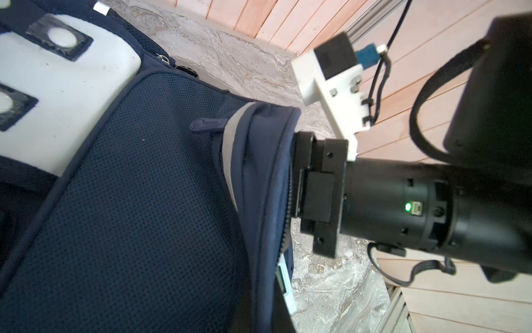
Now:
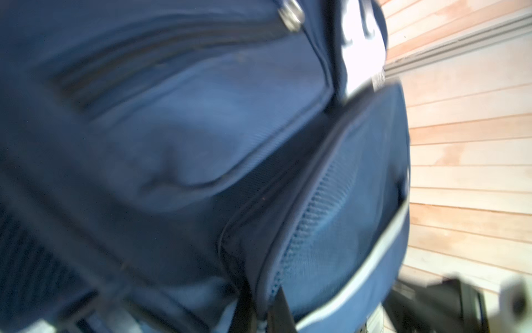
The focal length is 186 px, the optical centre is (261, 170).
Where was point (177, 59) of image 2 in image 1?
out of view
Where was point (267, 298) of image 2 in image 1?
moved
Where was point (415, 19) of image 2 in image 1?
[311, 12]
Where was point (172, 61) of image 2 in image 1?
out of view
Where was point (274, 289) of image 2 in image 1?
moved
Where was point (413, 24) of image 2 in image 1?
[312, 17]
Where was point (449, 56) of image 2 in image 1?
[367, 29]
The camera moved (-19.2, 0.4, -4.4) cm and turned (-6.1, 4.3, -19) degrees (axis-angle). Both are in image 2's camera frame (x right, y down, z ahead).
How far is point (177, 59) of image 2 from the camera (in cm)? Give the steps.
Match in image 1: out of view, so can't triangulate
Depth by eye ≈ 5.6 cm
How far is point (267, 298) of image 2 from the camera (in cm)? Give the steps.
Match in image 1: it moved, so can't triangulate
Depth by eye ≈ 7.1 cm
